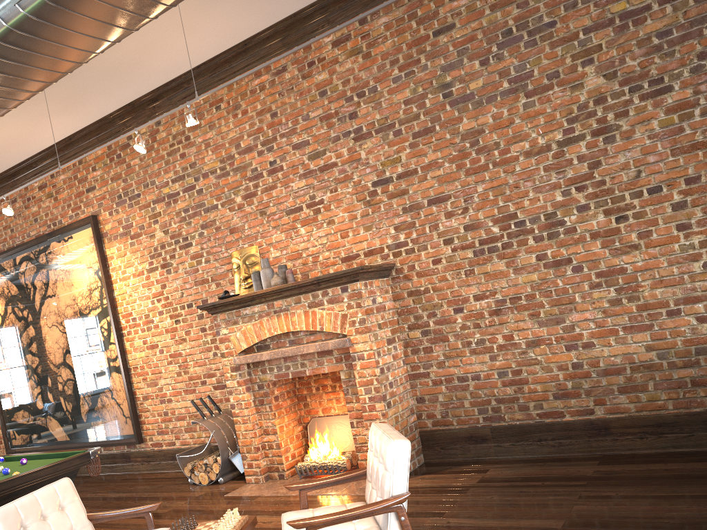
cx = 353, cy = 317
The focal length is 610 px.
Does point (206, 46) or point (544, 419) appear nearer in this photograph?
point (544, 419)

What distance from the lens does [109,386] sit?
8083 millimetres

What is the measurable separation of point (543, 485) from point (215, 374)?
402 cm

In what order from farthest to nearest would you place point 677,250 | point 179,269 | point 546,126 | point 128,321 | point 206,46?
point 128,321 > point 179,269 > point 206,46 > point 546,126 > point 677,250

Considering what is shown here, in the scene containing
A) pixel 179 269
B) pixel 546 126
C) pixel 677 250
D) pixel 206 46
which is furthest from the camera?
pixel 179 269

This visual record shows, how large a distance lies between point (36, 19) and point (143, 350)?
15.1 ft

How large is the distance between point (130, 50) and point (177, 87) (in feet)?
3.03

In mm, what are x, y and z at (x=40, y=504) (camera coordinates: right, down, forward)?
(-1851, 1109, 3620)

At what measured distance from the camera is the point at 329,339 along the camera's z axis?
5676 mm

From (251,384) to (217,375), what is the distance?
1013 millimetres

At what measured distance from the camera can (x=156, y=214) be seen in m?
7.32

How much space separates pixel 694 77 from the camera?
4.33m

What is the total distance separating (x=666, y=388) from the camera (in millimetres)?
4653

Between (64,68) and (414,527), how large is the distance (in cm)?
412

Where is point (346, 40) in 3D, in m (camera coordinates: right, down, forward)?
(-0.07, -2.59, 5.73)

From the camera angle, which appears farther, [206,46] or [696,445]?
[206,46]

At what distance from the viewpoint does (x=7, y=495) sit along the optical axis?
455cm

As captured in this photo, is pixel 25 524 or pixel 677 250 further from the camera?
pixel 677 250

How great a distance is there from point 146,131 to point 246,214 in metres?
1.81

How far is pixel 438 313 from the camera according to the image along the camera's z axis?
556 centimetres

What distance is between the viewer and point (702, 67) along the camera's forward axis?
4300 millimetres

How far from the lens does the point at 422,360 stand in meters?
5.70

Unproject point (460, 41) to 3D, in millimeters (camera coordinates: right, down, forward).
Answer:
(901, -2328, 5171)
